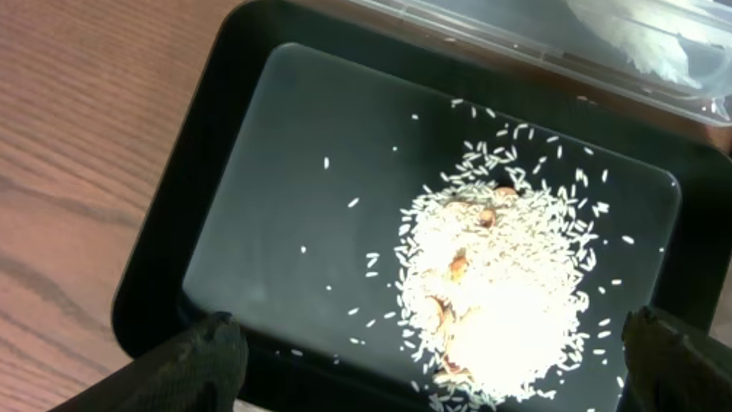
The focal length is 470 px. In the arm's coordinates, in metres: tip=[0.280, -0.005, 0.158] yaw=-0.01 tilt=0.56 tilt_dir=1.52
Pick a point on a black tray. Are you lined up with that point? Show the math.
Black tray: pixel (344, 395)
Where the gripper would land: (418, 261)
Offset right in the picture ≈ -0.038 m
Offset up in the picture ≈ -0.069 m
Picture right, in the arm's axes = (cos(yaw), sin(yaw)) = (cos(-0.01), sin(-0.01)) = (1.000, -0.010)
Picture up, in the arm's axes = (-sin(yaw), cos(yaw)) = (0.010, 1.000)
Move = offset right · picture right + offset up · picture up = -0.038 · (1.000, -0.010) + (-0.069) · (0.010, 1.000) = (-0.039, -0.069) m
New position = tip + move = (0.280, -0.005) + (-0.039, -0.069) = (0.241, -0.074) m
Distance to move = √((-0.039)² + (-0.069)²) = 0.079 m
Lined up (within 0.02 m)? 0.079 ≥ 0.02, so no
